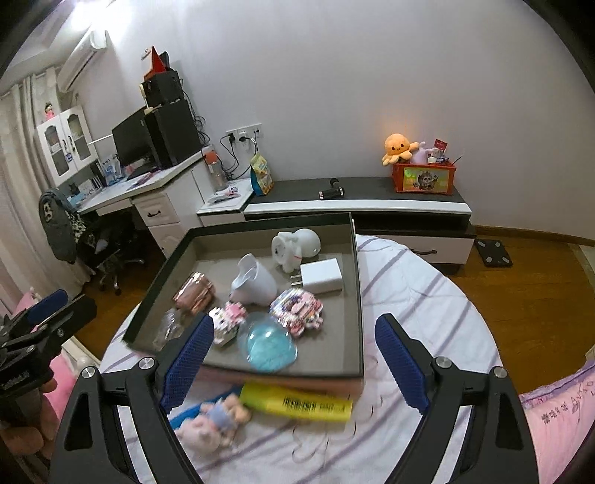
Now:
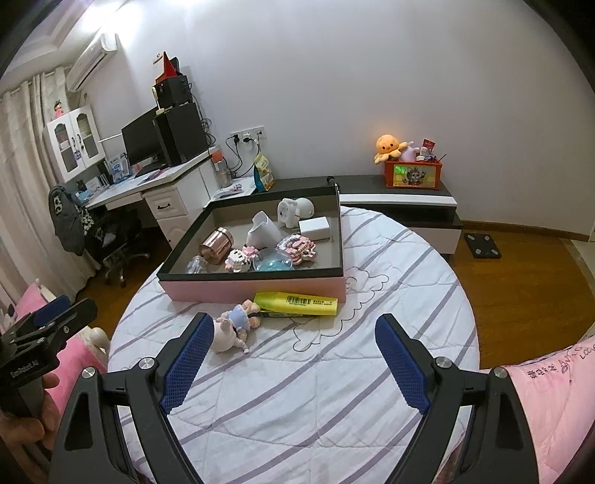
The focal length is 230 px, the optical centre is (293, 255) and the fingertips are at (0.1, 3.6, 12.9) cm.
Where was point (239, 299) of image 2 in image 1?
[222, 384]
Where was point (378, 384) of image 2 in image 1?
out of view
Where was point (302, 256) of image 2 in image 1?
[305, 325]
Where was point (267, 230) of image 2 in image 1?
[256, 285]
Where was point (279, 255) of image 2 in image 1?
[274, 322]
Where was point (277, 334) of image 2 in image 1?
[272, 434]
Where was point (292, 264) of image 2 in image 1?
[291, 338]
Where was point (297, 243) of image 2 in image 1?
[298, 306]
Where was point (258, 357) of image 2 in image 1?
[249, 460]
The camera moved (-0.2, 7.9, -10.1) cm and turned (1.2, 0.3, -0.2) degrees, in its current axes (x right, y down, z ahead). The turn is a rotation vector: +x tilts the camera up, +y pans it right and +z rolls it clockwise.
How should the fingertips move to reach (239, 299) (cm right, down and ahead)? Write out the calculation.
In image 1: (222, 384)
Lens distortion: too large to triangulate
Depth by eye: about 30.8 cm
Right of the camera: about -7.4 cm
Down from the camera: about 6.1 cm
From the fingertips = (right, down, depth) - fingertips = (-7.4, 6.1, 30.8) - (0.1, 3.6, 12.9) = (-7.5, 2.5, 17.9) cm
If I closed now, would that point be between the fingertips? no
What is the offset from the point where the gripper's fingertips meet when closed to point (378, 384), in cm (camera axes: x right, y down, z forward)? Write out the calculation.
In image 1: out of view, so can't triangulate
Depth by eye: about 19.2 cm
Right of the camera: about 8.5 cm
Down from the camera: about 12.8 cm
From the fingertips = (right, down, depth) - fingertips = (8.5, 12.8, 19.2) - (0.1, 3.6, 12.9) = (8.4, 9.2, 6.3) cm
If I closed now, would that point be between the fingertips? no
